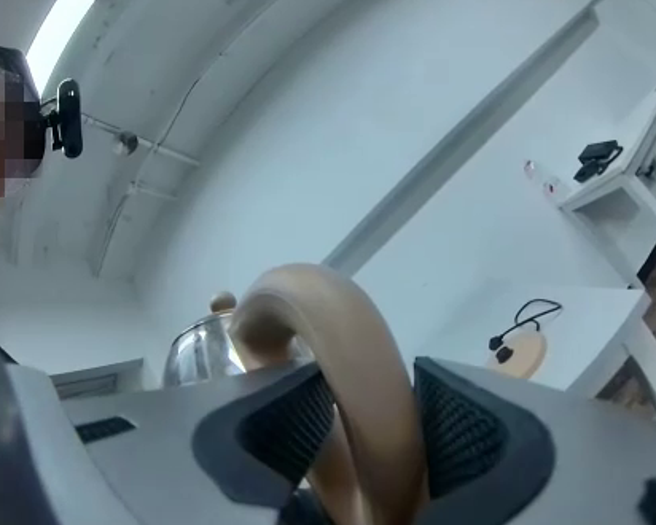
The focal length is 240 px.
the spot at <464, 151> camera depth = 3.8 feet
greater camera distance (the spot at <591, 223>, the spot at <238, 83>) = The spot at <238, 83>
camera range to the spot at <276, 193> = 5.1 feet
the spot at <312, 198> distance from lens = 4.7 feet
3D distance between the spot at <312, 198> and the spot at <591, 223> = 5.3 feet
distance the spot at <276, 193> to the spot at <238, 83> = 3.6 feet
